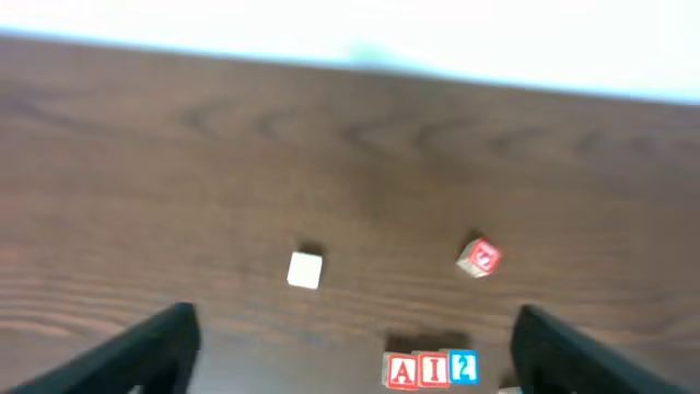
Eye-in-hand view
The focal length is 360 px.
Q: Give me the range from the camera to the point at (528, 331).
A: Roughly 3.4 in from the viewpoint.
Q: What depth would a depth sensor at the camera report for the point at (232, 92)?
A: 18.5 in from the camera.
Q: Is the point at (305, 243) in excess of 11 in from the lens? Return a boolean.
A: true
